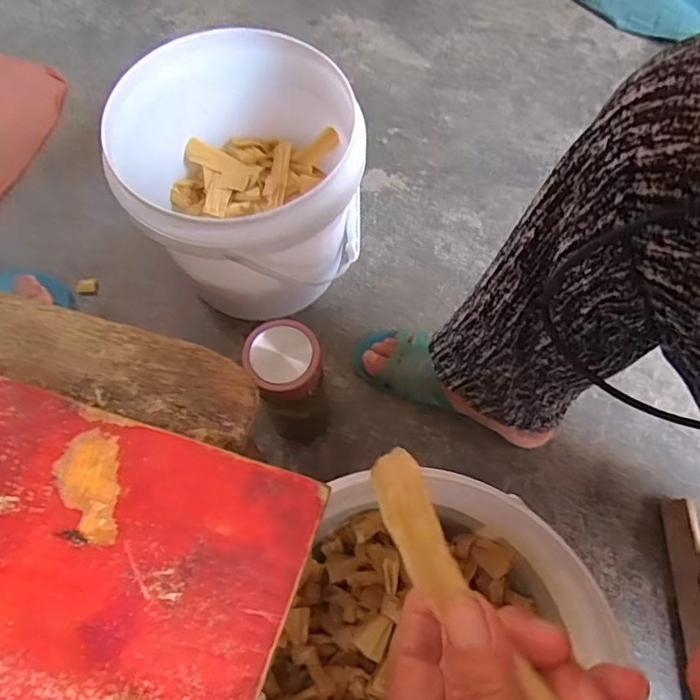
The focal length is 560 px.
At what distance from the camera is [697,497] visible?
0.632 metres

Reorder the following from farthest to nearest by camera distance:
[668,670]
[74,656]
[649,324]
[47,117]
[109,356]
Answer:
1. [47,117]
2. [668,670]
3. [649,324]
4. [109,356]
5. [74,656]

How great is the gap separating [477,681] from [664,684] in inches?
20.76

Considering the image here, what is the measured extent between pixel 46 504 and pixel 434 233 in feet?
2.123

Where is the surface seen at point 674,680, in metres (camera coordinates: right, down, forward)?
(0.322, 0.327, 0.556)

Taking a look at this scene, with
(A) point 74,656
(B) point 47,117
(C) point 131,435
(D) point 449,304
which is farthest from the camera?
(B) point 47,117

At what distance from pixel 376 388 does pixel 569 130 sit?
495mm

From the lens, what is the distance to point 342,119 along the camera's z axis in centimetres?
60.8

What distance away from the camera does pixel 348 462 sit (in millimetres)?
637

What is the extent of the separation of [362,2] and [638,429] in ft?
2.576

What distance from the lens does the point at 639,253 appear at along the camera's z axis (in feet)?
1.036

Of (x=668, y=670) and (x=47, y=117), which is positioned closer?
(x=668, y=670)

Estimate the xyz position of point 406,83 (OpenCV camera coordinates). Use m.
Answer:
(0.087, -0.414, 0.872)

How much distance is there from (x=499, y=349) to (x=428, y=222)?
32.7 centimetres

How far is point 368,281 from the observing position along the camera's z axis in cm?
73.2

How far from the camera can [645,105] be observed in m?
0.277

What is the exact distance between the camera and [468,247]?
753mm

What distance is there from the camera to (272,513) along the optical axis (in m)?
0.187

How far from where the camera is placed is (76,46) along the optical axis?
879 millimetres

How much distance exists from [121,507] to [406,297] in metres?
0.568

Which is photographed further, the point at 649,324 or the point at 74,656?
the point at 649,324

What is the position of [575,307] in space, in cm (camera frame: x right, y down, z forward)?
(15.6, -3.0, 38.8)
